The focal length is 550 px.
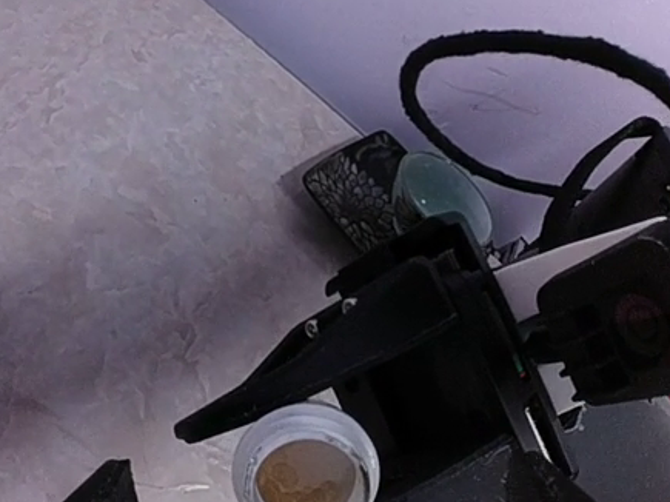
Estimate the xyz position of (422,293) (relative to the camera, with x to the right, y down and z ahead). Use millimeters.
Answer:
(24, 11, 145)

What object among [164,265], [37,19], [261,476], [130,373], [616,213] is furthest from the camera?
[37,19]

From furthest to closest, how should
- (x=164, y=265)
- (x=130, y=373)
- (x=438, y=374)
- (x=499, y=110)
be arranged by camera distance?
1. (x=499, y=110)
2. (x=164, y=265)
3. (x=130, y=373)
4. (x=438, y=374)

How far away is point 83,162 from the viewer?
1.326 ft

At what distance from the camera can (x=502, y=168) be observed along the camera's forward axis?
684mm

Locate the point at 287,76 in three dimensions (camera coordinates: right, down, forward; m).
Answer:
(-0.058, -0.215, 0.645)

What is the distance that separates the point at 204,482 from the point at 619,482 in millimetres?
483

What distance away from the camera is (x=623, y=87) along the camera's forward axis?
1.846 feet

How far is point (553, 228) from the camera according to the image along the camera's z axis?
20.1cm

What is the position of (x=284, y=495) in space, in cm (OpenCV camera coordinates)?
(-1.0, 4.9, 10.2)

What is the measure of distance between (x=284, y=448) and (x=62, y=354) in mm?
266

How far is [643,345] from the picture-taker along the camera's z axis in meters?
0.10

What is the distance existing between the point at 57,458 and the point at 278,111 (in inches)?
16.99

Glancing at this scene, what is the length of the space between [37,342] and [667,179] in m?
0.34

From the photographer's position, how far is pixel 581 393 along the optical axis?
11.9 centimetres

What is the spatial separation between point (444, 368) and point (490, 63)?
0.56 meters

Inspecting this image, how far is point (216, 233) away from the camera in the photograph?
44.1 cm

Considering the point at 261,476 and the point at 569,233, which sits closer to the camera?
the point at 261,476

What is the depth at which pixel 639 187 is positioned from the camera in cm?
17.5

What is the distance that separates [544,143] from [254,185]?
0.38m

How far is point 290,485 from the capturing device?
0.335ft

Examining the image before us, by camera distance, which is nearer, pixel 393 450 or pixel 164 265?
pixel 393 450

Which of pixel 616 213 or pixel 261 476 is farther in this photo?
pixel 616 213
